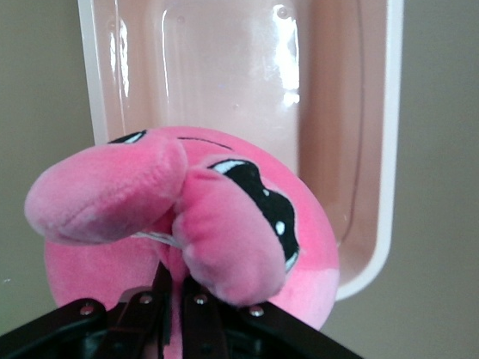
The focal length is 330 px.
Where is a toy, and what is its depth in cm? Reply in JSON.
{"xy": [195, 200], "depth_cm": 11.5}
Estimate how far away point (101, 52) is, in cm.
27.5
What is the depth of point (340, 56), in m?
0.326
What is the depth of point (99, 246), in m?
0.145
